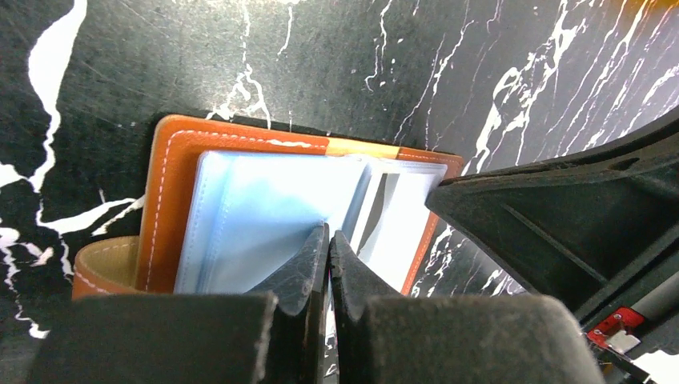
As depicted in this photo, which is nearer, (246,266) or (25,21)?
(25,21)

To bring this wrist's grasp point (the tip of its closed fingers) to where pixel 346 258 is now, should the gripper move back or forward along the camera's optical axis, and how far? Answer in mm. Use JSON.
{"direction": "back", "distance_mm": 41}

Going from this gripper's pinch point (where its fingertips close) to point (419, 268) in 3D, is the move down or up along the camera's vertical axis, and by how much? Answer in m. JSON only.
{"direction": "down", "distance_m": 0.031}

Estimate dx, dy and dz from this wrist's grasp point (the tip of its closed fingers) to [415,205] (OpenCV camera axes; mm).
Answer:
(46, -13, 33)

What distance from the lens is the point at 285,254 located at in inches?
5.40

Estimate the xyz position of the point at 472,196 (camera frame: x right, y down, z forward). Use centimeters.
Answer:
(6.6, 0.0, 16.4)

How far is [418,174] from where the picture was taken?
0.559ft

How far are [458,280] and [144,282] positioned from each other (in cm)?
24.8

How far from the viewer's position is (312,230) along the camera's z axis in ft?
0.459

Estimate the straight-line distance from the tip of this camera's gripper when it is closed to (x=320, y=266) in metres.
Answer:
0.045

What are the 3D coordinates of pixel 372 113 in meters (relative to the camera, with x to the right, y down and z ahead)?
(0.016, -0.033, 0.140)

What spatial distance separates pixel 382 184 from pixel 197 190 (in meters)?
0.084

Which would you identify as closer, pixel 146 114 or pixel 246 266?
pixel 146 114

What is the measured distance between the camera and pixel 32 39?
7.3cm

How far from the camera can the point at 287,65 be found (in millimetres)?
109

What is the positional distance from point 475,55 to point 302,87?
0.306 ft

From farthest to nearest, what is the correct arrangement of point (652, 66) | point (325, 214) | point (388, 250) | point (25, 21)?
1. point (652, 66)
2. point (388, 250)
3. point (325, 214)
4. point (25, 21)

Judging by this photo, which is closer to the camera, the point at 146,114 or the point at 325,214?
the point at 146,114

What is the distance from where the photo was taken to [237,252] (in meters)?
0.120

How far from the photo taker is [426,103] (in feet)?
0.514

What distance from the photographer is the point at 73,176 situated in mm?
89

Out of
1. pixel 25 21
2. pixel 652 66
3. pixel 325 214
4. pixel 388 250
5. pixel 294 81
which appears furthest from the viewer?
pixel 652 66

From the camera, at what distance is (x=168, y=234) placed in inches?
4.15

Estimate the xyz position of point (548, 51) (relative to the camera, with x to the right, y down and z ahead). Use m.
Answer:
(0.123, -0.083, 0.196)

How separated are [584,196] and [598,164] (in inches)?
0.53
